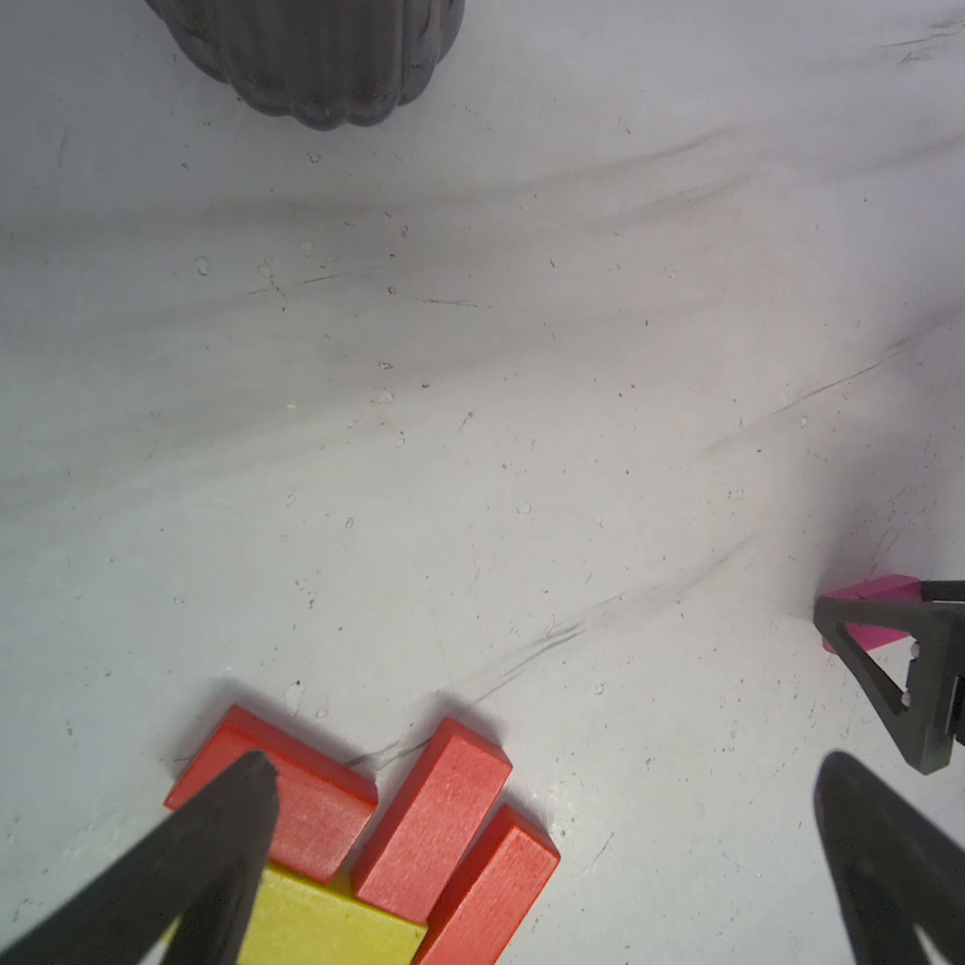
How far must I push the gripper forward so the fingertips line up with the red blocks?
A) 0.007 m
B) 0.063 m
C) 0.030 m
D) 0.014 m
B)
Quick one: is the red blocks leftward of the tool tip?
A) Yes
B) No
A)
